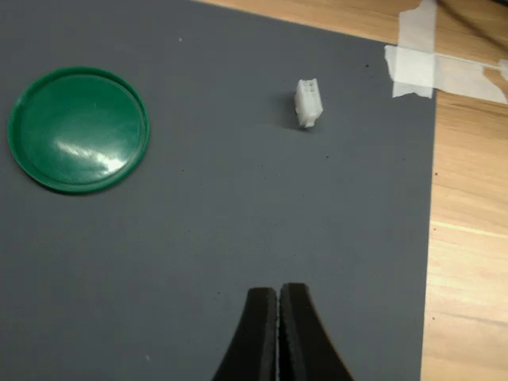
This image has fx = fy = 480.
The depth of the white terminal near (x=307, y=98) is 32.7 cm.
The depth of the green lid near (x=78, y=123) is 32.1 cm.
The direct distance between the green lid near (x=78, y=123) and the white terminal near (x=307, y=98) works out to 15.4 cm.
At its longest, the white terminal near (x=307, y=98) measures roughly 3.1 cm.
